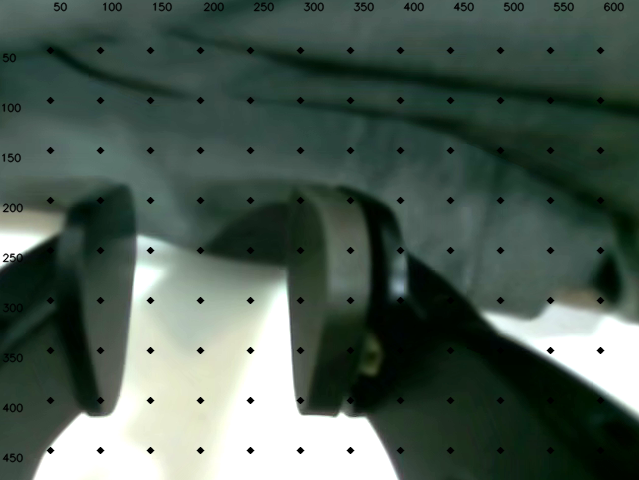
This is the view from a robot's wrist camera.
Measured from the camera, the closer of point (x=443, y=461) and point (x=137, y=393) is point (x=443, y=461).
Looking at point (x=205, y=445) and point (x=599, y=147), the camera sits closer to point (x=205, y=445).
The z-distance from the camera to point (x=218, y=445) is 13 centimetres.
